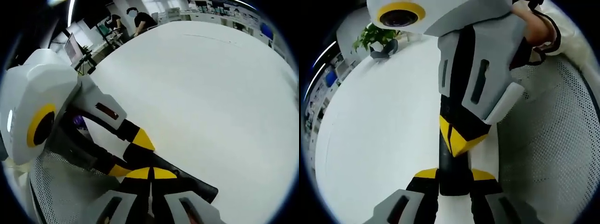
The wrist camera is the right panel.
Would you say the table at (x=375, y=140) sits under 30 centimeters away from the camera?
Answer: yes
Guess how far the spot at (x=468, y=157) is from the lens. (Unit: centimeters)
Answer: approx. 12.2 centimeters
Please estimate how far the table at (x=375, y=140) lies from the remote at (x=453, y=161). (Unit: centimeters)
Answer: approx. 15.5 centimeters
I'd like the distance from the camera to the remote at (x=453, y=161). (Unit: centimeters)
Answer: approx. 11.5 centimeters
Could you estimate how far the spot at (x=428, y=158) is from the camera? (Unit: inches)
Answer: approx. 5.3 inches
